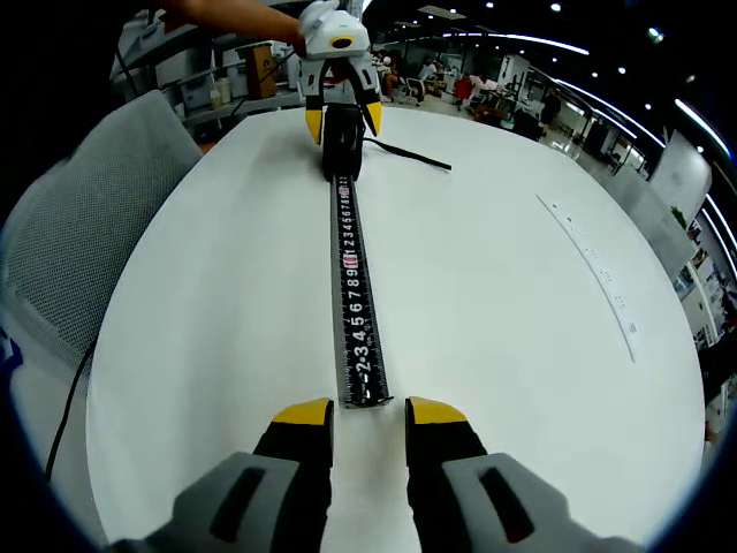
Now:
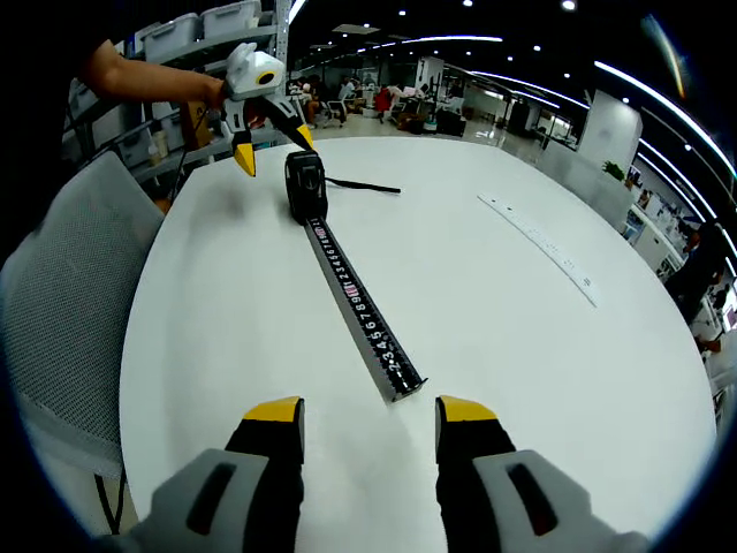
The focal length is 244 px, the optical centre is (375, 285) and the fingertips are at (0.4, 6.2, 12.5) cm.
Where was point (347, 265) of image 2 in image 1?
[357, 231]
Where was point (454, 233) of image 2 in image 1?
[501, 228]
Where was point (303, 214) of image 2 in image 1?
[332, 169]
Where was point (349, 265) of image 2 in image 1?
[360, 232]
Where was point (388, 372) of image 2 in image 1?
[352, 372]
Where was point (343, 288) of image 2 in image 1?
[342, 256]
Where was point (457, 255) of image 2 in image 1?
[497, 253]
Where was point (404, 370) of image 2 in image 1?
[372, 375]
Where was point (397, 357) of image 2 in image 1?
[371, 356]
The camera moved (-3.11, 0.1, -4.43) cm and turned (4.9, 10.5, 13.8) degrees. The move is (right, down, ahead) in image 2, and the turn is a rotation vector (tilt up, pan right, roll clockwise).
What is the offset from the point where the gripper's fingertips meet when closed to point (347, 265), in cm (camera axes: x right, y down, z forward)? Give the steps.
Same point in image 1: (357, 231)
Lens distortion: small
Corrected for the turn = (357, 231) rotated by (-4.9, -10.5, -13.8) degrees = (302, 262)
Shift in x = 302 - 347 = -45 px
Pixels from centre = 302 - 375 = -73 px
Depth = (focal length * move right - pixels from centre * move ahead) / shift = (244 * (-3.11) - (-73) * (-4.43)) / (-45) = (-758.84 - 323.39) / (-45) = -1082.23 / (-45) = 24.0 cm
Right of the camera = (x - centre x) * depth / focal length = (347 - 375) * 24.0 / 244 = -2.8 cm
Down from the camera = (y - centre y) * depth / focal length = (265 - 285) * 24.0 / 244 = -2.0 cm
From the fingertips = (right, down, depth) - fingertips = (-2.8, -2.0, 24.0) - (0.4, 6.2, 12.5) = (-3.2, -8.2, 11.5) cm
Between the fingers? no
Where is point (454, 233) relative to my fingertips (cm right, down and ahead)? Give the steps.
Same point in image 1: (501, 228)
Lens distortion: too large to triangulate
Estimated depth ≈ 32.1 cm
Right of the camera ≈ 11.0 cm
Down from the camera ≈ -7.2 cm
From the fingertips = (right, down, depth) - fingertips = (11.0, -7.2, 32.1) - (0.4, 6.2, 12.5) = (10.6, -13.4, 19.6) cm
Between the fingers? no
